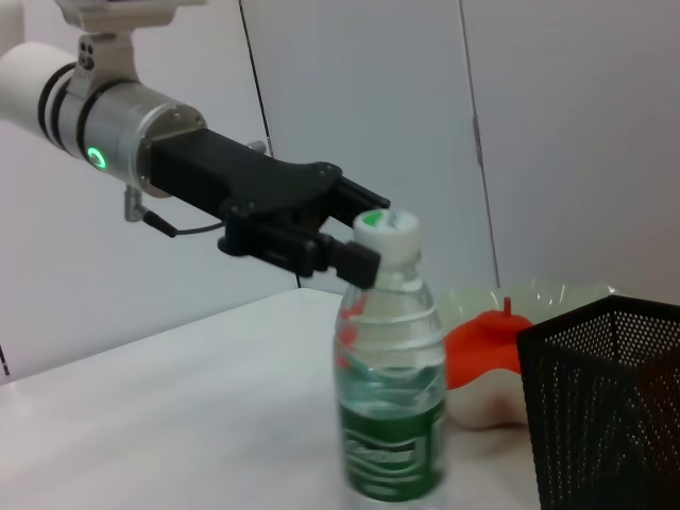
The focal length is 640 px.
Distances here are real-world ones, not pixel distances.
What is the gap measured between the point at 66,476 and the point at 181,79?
1.790ft

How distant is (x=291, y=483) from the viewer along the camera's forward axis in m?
0.43

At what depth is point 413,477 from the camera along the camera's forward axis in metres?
0.34

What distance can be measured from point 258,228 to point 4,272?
0.60m

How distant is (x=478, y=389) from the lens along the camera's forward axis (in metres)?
0.41

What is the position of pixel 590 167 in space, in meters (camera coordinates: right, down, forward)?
(0.197, -0.072, 0.525)

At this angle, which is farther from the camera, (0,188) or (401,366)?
(0,188)

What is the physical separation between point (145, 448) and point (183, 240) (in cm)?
40.5

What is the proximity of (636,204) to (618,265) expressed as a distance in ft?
0.18

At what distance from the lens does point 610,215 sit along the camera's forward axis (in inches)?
20.50

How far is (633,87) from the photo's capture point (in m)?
0.48

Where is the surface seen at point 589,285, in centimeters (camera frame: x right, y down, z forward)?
(20.6, 2.5, 55.2)

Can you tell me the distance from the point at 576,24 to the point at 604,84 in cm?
5.2

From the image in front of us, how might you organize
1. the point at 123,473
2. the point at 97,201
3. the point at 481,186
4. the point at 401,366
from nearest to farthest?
the point at 401,366 < the point at 123,473 < the point at 481,186 < the point at 97,201

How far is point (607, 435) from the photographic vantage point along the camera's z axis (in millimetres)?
287

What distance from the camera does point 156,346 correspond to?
0.81 m

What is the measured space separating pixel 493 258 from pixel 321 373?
20.5 cm

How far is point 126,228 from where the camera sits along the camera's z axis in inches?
33.32

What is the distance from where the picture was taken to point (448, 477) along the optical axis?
0.41m

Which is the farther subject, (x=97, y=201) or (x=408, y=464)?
(x=97, y=201)

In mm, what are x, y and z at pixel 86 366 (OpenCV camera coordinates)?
(-312, 132, 777)

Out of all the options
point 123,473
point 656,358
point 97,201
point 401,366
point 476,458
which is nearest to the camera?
point 656,358
